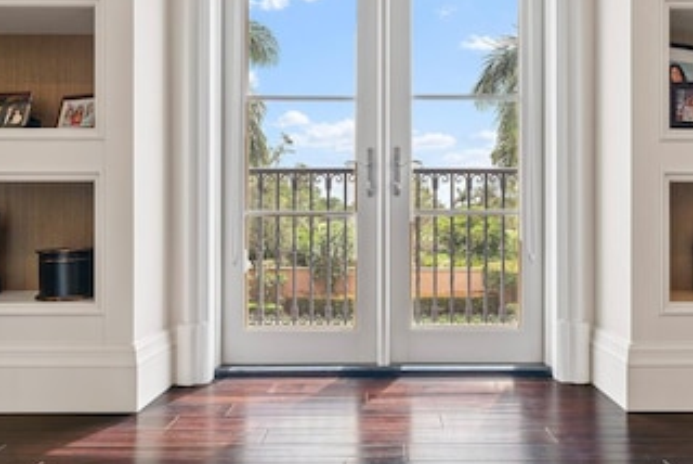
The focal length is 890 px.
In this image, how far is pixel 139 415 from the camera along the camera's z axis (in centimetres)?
279

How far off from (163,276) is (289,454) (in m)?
1.14

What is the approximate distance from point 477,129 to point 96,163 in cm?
150

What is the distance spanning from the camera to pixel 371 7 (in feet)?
11.5

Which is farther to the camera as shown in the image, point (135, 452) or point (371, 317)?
point (371, 317)

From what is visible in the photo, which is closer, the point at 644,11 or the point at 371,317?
the point at 644,11

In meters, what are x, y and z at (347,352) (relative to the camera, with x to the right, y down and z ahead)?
(0.01, 0.48, 3.57)

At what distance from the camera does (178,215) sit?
3262mm

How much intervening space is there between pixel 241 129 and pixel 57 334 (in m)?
1.12

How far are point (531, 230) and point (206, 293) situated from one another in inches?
50.7

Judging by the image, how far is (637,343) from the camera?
2779mm

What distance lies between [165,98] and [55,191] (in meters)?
0.51

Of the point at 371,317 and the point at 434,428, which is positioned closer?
the point at 434,428

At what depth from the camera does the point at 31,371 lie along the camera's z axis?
284cm

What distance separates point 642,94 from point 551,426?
1065 mm

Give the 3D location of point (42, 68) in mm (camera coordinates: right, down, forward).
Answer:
(-1088, -587, 3239)

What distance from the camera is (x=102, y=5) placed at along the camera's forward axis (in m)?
2.80

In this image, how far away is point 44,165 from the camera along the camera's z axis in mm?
2800

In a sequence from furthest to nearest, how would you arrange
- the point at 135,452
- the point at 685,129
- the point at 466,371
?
the point at 466,371 > the point at 685,129 > the point at 135,452

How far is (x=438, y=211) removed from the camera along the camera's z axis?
3.55 meters

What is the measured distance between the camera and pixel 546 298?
349 centimetres

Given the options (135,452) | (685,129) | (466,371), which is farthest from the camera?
(466,371)

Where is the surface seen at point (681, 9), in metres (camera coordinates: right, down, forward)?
(1.07, -0.71, 2.79)
